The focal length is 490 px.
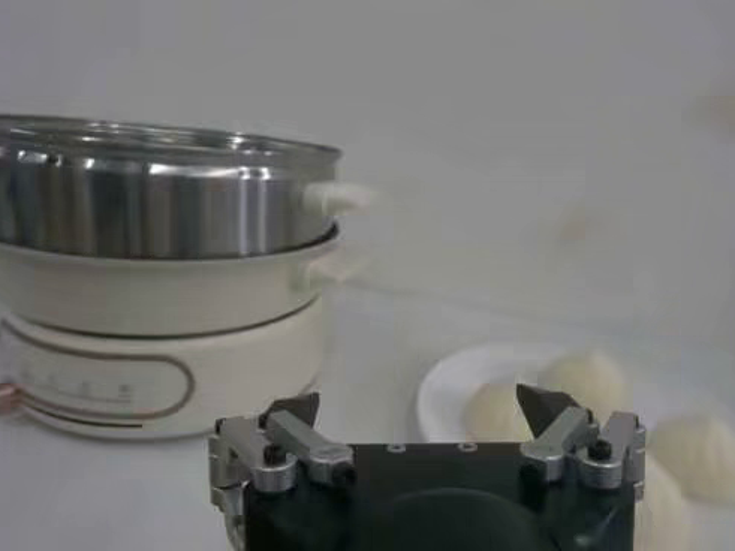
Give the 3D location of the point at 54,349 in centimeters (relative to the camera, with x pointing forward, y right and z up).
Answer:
(35.1, -21.5, -5.1)

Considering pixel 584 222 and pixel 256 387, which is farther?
pixel 584 222

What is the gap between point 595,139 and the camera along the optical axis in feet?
2.111

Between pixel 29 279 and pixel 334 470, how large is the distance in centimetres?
29.3

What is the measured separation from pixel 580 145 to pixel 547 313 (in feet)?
0.778

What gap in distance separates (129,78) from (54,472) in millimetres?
625

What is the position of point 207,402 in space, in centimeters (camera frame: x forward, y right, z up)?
(37.2, -11.9, -9.4)

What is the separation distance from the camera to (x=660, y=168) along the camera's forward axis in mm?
631

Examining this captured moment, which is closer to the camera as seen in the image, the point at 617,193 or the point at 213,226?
the point at 213,226

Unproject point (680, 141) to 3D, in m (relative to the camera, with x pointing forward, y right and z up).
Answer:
(0.620, 0.410, 0.175)

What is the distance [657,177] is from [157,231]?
2.021ft

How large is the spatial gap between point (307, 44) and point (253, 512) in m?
0.691

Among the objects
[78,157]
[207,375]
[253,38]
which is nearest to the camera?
[78,157]

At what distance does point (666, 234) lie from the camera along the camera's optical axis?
64.5 cm

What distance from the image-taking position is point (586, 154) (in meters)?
0.649

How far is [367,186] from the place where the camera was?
72.5 cm

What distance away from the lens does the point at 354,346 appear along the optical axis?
23.52 inches

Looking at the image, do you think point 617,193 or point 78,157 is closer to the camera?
point 78,157

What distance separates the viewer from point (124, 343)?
0.345 m

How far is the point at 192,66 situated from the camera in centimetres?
74.8

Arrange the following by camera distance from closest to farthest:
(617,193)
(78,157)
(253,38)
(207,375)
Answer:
1. (78,157)
2. (207,375)
3. (617,193)
4. (253,38)

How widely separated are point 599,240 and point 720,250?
0.158m

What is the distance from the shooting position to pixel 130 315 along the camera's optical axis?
339 millimetres
